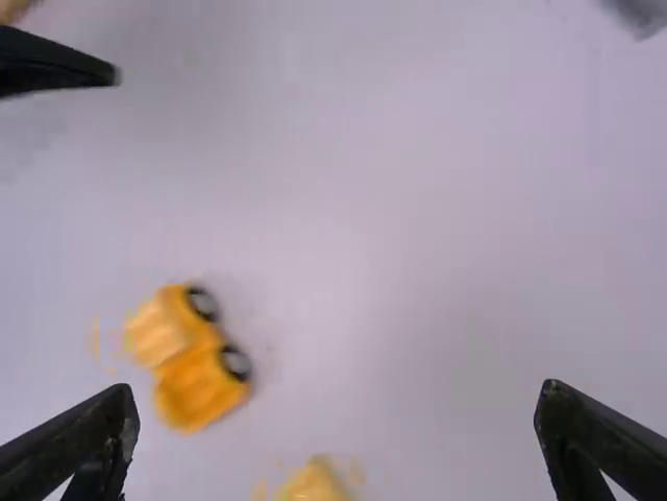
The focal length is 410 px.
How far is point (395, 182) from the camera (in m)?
0.283
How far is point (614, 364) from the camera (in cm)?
23.9
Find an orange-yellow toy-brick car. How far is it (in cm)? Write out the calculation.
Pixel: (174, 338)
Opposite edges: (153, 297), (220, 415)
Span in the image = sqrt((220 - 153)^2 + (415 - 297)^2) = 136 px
Actual span ≈ 9.0 cm
Distance = focal length * actual span / span in the image = 410 * 9.0 / 136 = 27.1 cm
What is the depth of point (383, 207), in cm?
28.3
